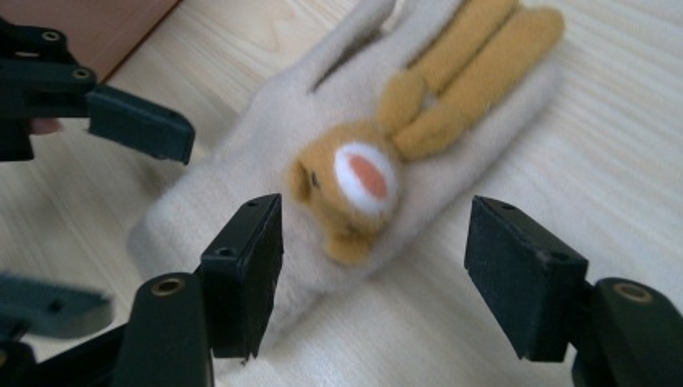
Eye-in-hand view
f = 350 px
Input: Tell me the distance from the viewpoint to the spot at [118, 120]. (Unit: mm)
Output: Approx. 142 mm.
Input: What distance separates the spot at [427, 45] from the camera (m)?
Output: Approx. 0.15 m.
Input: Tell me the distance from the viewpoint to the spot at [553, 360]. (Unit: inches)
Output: Approx. 3 in.
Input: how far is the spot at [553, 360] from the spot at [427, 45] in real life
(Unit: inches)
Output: Approx. 5 in.
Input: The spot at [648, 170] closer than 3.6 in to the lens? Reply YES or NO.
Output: NO.
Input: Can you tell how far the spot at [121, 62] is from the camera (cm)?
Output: Approx. 23 cm.
